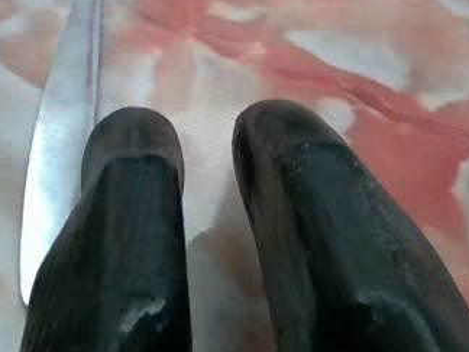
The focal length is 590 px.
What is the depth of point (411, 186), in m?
0.13
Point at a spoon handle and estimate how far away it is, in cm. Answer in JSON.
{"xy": [65, 122], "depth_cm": 12.6}
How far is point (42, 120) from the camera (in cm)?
12.5
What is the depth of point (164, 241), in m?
0.07
